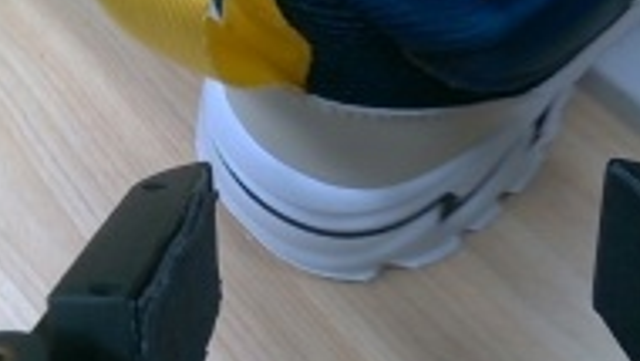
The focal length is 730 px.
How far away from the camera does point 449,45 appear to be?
97 millimetres

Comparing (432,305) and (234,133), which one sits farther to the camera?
(432,305)

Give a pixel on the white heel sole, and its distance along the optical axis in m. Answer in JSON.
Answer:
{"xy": [378, 197], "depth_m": 0.152}

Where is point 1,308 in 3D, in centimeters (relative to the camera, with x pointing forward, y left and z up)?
(18.6, 7.9, -3.2)

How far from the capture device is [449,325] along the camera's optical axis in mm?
178

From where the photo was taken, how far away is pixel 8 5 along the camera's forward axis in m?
0.215

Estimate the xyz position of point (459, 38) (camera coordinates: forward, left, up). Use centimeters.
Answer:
(9.6, -1.9, 1.9)

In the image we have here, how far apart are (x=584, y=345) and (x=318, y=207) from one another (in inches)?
2.94

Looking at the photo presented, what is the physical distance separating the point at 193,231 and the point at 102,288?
0.057 ft

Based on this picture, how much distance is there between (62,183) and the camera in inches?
7.72

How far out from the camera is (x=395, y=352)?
0.177m

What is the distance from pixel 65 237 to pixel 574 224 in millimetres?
130

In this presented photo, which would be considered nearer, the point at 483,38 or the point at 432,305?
the point at 483,38

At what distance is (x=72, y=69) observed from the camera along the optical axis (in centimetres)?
20.6

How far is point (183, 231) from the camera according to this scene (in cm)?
8.6

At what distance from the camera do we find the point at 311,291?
0.183 metres

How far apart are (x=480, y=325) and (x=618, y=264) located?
0.280 feet

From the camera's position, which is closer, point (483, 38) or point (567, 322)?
point (483, 38)
